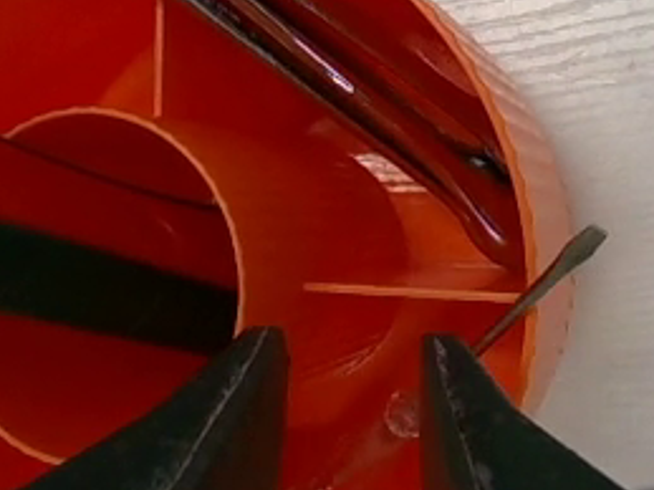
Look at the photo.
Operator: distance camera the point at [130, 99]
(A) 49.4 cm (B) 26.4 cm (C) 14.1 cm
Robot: B
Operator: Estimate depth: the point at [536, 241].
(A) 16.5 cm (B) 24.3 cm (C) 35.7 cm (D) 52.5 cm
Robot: A
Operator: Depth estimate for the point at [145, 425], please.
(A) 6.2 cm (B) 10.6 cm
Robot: B
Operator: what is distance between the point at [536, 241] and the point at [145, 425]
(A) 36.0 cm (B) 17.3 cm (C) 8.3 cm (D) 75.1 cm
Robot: C
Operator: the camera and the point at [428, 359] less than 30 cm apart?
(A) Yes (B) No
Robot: A
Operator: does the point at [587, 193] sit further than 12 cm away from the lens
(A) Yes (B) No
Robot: A
